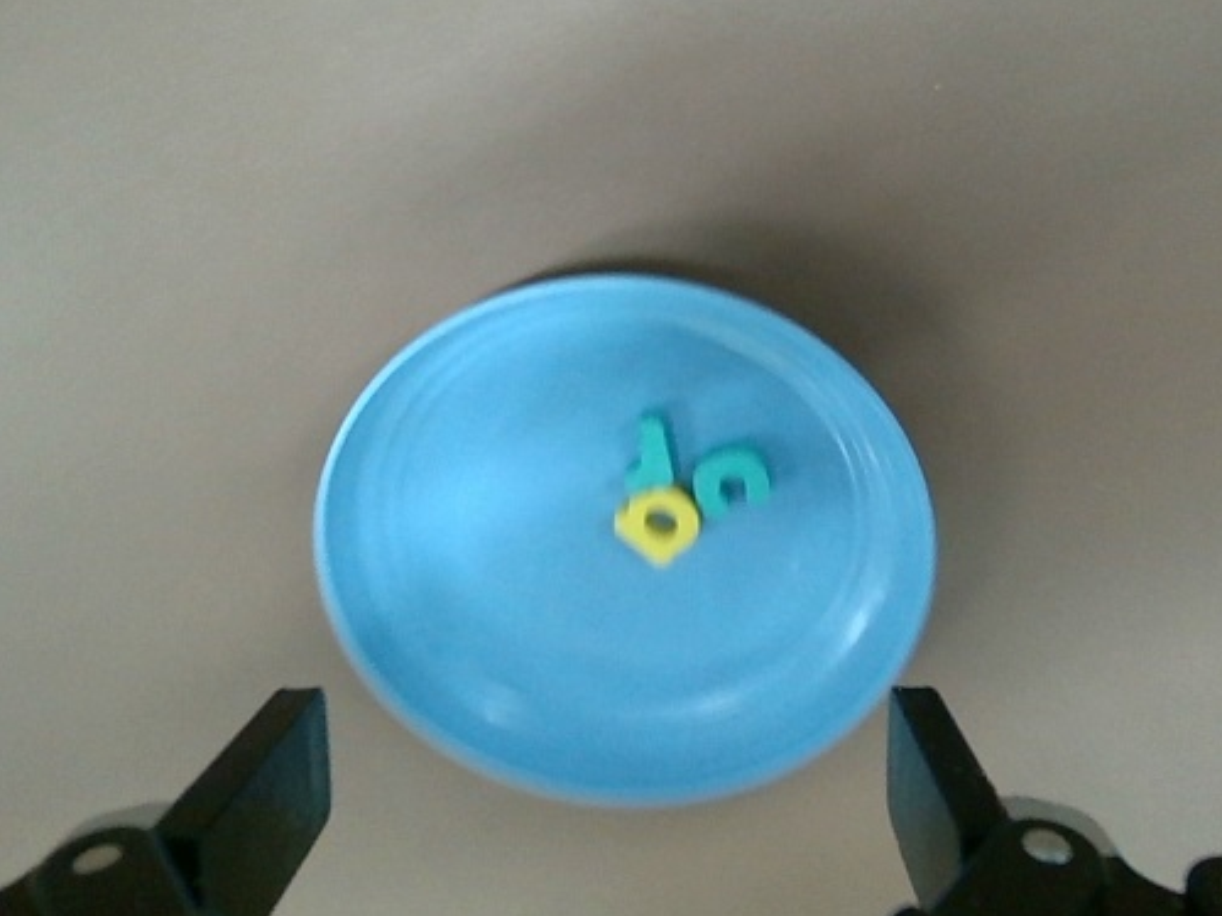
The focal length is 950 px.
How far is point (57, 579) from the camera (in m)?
0.338
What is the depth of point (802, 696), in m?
0.332
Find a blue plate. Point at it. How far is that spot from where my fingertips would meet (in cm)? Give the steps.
Where the fingertips would meet: pixel (611, 707), depth ≈ 16.4 cm
Blue plate: pixel (584, 667), depth ≈ 33.9 cm
Ahead = object depth - fingertip depth = 33.9 - 16.4 = 17.5 cm
Right of the fingertips ≈ -2.1 cm
Down from the fingertips ≈ 5.2 cm
Distance = sqrt(ahead^2 + right^2 + down^2) = sqrt(17.5^2 + (-2.1)^2 + 5.2^2) = 18.4 cm
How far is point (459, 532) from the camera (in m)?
0.320
